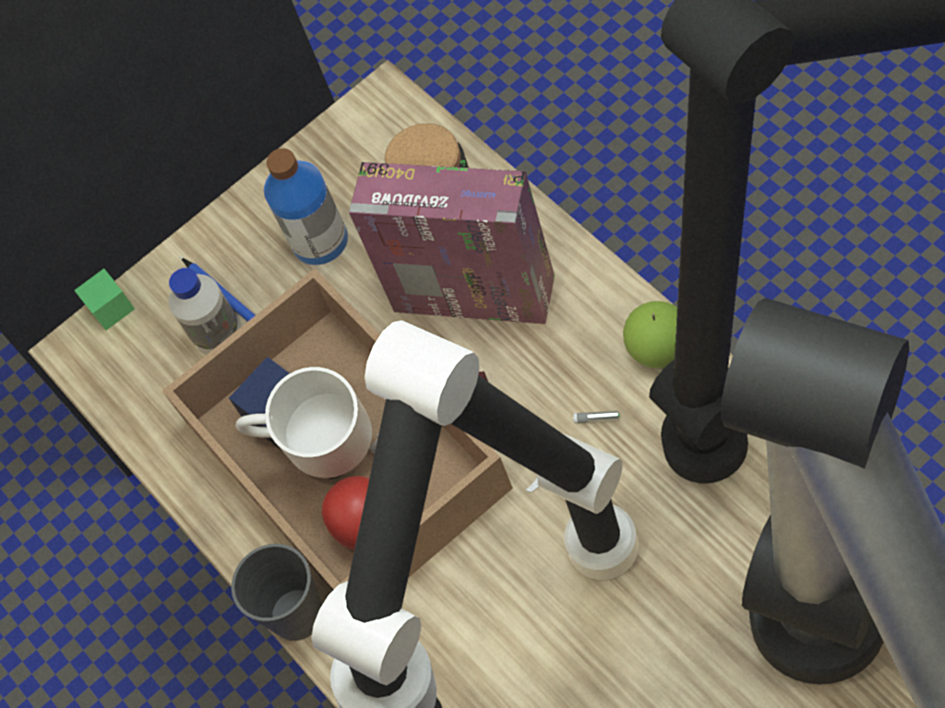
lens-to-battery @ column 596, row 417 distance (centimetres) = 174
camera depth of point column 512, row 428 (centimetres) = 128
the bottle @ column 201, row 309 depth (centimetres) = 179
